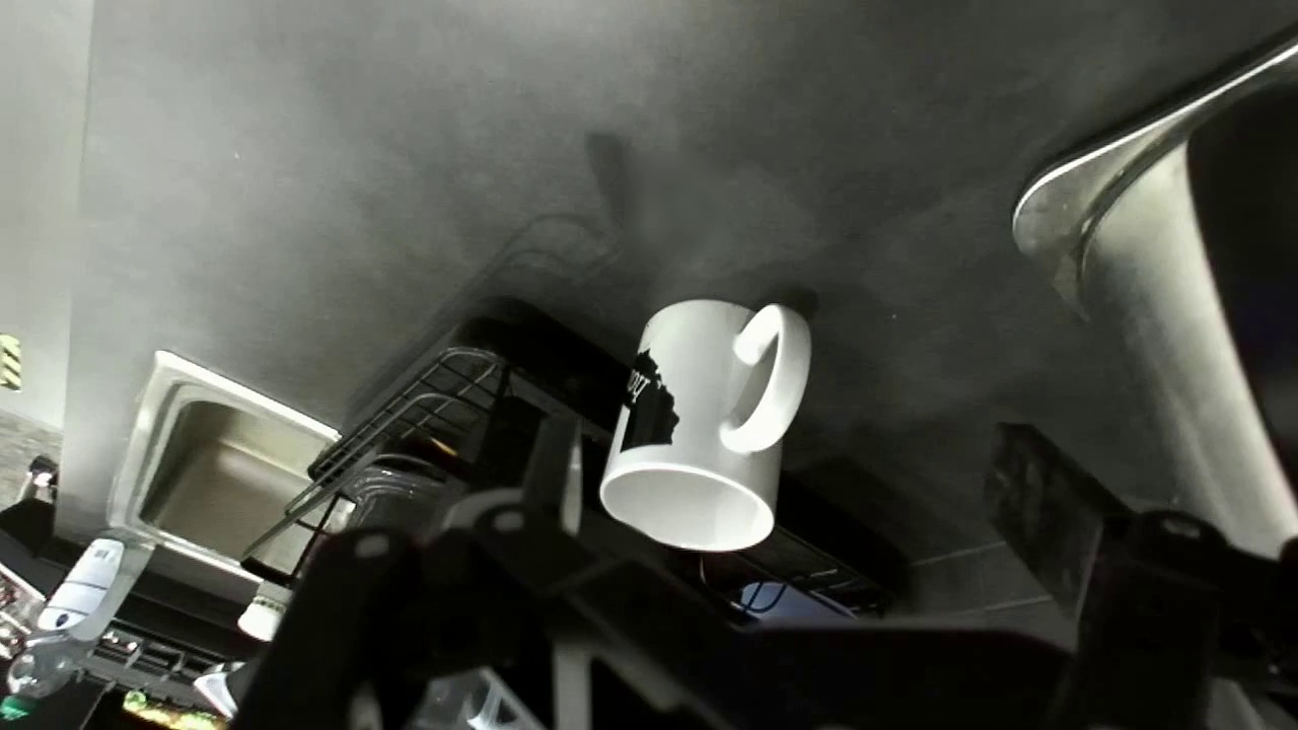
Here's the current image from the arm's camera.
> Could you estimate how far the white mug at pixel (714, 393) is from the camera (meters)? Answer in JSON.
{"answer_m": 0.362}
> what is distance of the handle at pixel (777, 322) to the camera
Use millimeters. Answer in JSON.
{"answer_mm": 355}
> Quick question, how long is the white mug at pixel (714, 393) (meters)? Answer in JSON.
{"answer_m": 0.133}
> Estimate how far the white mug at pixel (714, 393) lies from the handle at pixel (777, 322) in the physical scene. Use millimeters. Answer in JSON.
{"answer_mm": 46}
